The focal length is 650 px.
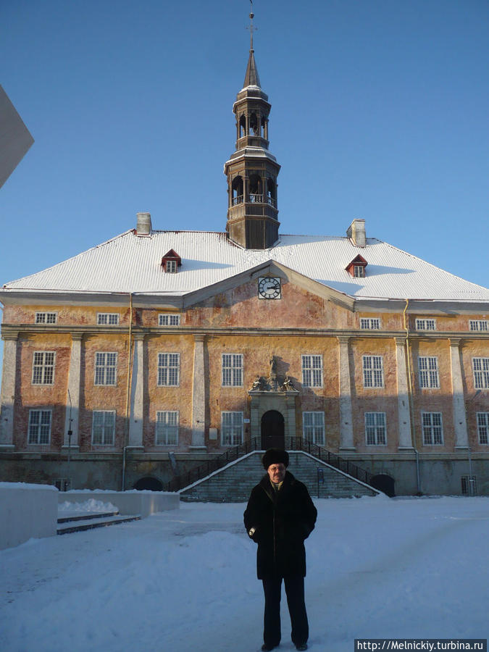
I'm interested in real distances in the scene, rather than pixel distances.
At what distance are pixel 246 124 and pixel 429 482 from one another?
26939 millimetres

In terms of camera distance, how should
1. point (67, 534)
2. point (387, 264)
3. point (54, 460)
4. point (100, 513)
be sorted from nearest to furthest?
1. point (67, 534)
2. point (100, 513)
3. point (54, 460)
4. point (387, 264)

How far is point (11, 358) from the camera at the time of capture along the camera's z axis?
117ft

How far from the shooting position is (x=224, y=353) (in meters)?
37.0

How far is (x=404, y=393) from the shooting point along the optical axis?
37.3 m

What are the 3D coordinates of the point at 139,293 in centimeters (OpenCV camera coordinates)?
(-592, -182, 3678)

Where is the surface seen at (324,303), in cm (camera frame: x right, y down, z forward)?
(463, -129, 3794)

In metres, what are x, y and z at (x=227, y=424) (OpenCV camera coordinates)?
(-0.93, 5.46, 36.25)

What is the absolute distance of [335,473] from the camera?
3209 cm

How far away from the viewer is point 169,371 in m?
36.7

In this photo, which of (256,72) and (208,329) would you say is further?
(256,72)

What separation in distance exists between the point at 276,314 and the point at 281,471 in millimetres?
31483

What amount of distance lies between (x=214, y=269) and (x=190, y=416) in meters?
9.72

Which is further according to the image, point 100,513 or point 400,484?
point 400,484

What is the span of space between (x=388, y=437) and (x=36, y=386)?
65.0 ft

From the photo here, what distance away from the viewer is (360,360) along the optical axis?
124 ft

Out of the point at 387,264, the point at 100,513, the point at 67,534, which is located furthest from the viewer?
the point at 387,264

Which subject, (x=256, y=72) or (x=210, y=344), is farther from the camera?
(x=256, y=72)

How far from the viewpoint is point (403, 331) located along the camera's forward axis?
38.1m

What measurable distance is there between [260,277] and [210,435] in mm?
9507

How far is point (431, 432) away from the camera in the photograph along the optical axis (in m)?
37.2

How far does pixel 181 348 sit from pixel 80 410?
6.48 metres

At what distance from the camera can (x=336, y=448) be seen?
36.4 metres
